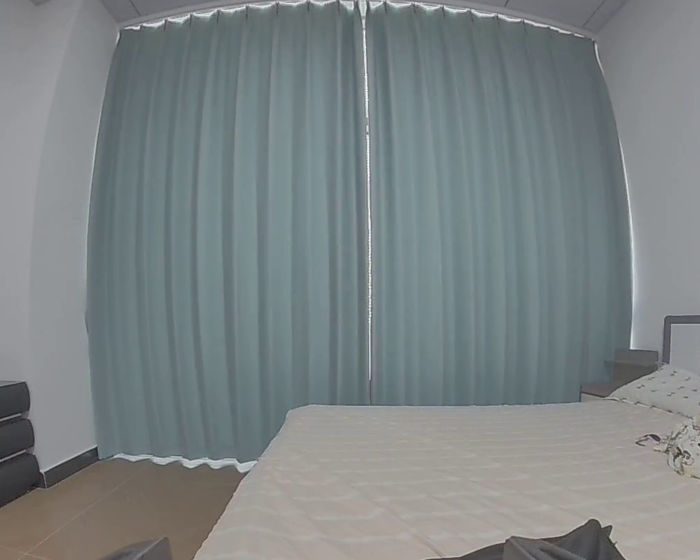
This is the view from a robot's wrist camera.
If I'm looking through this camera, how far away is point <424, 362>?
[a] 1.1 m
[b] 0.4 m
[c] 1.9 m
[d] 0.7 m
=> [c] 1.9 m
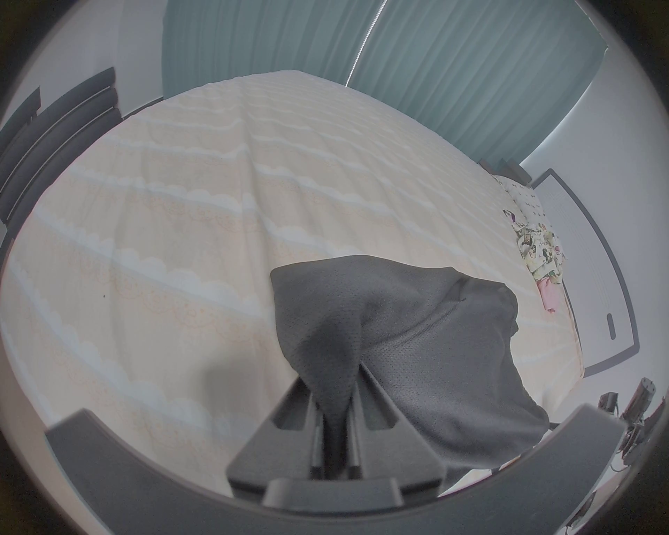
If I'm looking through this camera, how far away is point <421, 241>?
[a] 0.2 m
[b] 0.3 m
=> [a] 0.2 m
